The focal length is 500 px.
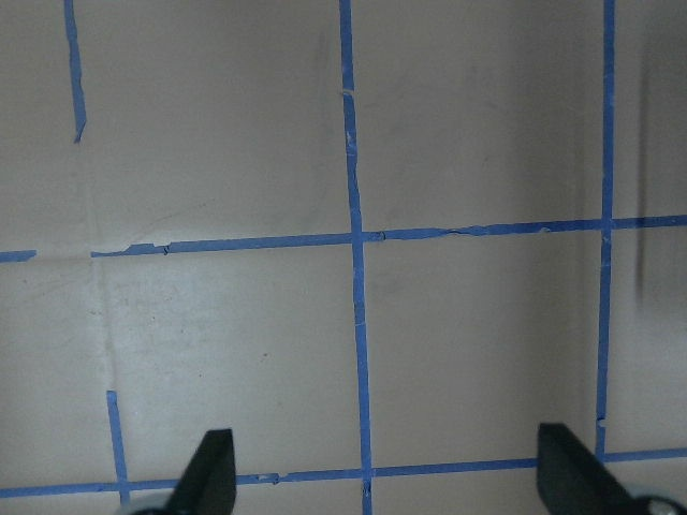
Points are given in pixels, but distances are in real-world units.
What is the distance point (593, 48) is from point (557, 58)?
0.109 feet

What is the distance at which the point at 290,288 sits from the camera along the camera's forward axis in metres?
0.474

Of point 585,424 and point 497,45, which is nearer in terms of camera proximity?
point 497,45

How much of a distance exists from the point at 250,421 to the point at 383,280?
0.633 feet

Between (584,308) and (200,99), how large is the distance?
41.3 centimetres

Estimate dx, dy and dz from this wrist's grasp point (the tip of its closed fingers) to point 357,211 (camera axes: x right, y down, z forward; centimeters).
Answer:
(-0.3, -10.0, 30.6)

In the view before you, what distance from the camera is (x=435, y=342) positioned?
48.5 centimetres

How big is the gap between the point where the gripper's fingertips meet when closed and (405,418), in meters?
0.355

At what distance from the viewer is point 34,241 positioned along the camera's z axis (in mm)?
463

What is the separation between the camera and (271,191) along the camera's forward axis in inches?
18.14

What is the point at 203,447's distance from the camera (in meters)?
0.132

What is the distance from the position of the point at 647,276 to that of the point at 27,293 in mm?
596

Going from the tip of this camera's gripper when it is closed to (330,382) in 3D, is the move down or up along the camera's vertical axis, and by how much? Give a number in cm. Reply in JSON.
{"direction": "down", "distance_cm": 6.7}

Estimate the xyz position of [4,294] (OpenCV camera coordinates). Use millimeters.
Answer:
(-328, 39, 469)

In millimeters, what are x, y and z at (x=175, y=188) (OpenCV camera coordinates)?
(-161, -61, 459)

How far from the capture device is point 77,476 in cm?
49.7

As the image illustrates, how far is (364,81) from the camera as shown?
0.448 meters

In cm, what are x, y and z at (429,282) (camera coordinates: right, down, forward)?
(7.7, 2.8, 47.6)

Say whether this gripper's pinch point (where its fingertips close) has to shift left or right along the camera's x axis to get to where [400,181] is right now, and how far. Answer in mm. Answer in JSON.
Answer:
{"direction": "right", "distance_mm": 37}

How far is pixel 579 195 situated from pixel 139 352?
0.446 meters

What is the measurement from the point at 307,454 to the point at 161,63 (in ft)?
1.301

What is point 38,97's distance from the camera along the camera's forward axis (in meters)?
0.444

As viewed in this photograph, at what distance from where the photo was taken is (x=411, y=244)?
47.1 cm

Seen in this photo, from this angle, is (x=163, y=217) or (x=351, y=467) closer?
(x=163, y=217)
